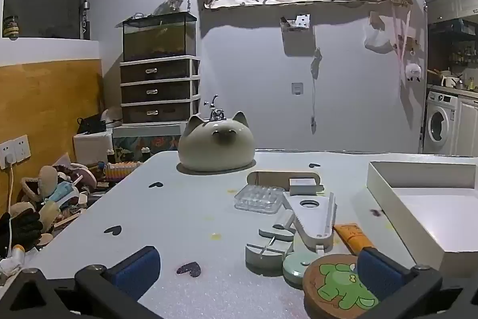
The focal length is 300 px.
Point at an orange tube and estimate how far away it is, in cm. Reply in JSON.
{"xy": [354, 236], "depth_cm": 37.7}
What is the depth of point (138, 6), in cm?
125.8
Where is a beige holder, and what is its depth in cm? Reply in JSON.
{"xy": [284, 178], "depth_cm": 55.5}
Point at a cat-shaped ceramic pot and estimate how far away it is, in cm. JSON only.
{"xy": [216, 144], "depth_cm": 63.0}
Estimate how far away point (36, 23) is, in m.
0.879
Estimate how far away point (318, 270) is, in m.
0.302
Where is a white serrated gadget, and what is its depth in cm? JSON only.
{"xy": [316, 216], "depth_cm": 45.4}
